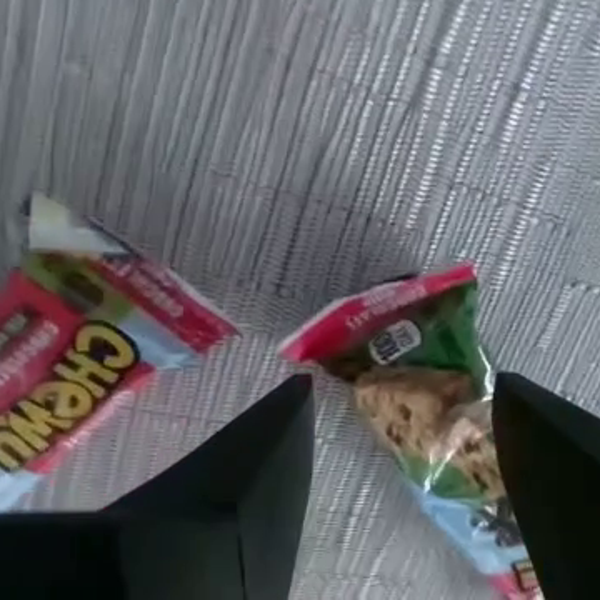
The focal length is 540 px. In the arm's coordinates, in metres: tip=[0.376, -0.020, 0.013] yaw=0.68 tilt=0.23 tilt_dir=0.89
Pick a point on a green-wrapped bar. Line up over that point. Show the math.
Green-wrapped bar: at (425, 400)
Going straight down, the gripper lands at: (391, 379)
Gap right in the picture: about 0.007 m
Gap up in the picture: about -0.006 m
Picture right, in the arm's axes = (cos(yaw), sin(yaw)) = (cos(0.68), sin(0.68)) = (0.778, 0.629)
Picture up, in the arm's axes = (-sin(yaw), cos(yaw)) = (-0.629, 0.778)
Move = gap right * picture right + gap up * picture up = 0.007 * (0.778, 0.629) + (-0.006) * (-0.629, 0.778) = (0.009, 0.000) m
Goal = tip + move = (0.376, -0.020) + (0.009, 0.000) = (0.385, -0.020) m
Length of the move = sqrt(0.009^2 + 0.000^2) = 0.009 m
Lined up before the move (within 0.02 m)? 0.009 < 0.02, so yes
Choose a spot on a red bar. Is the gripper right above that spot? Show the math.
Red bar: at (29, 400)
Going straight down, the gripper lands at: (391, 379)
Gap right in the picture: about -0.070 m
Gap up in the picture: about 0.004 m
Picture right, in the arm's axes = (cos(yaw), sin(yaw)) = (cos(0.68), sin(0.68)) = (0.778, 0.629)
Picture up, in the arm's axes = (-sin(yaw), cos(yaw)) = (-0.629, 0.778)
Move = gap right * picture right + gap up * picture up = -0.070 * (0.778, 0.629) + 0.004 * (-0.629, 0.778) = (-0.057, -0.041) m
Goal = tip + move = (0.376, -0.020) + (-0.057, -0.041) = (0.319, -0.061) m
Length of the move = sqrt((-0.057)^2 + (-0.041)^2) = 0.070 m
Lined up (within 0.02 m)? 0.070 >= 0.02, so no
